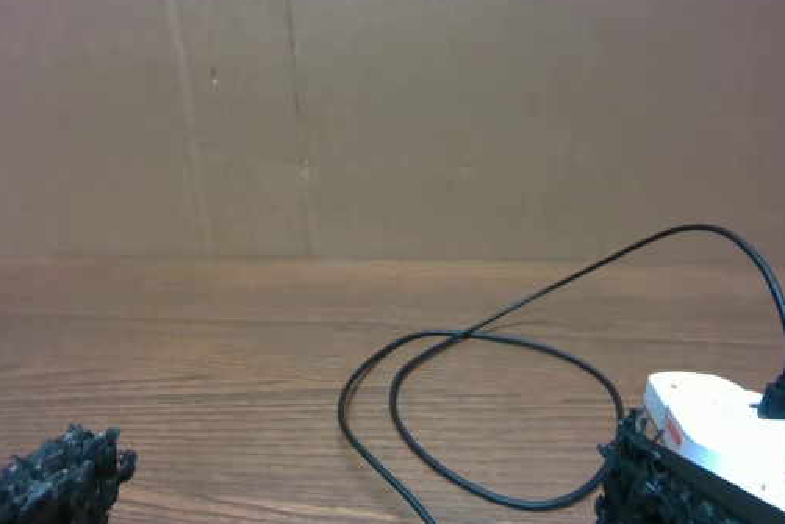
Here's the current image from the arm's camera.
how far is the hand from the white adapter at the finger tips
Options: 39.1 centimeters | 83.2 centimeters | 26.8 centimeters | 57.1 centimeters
26.8 centimeters
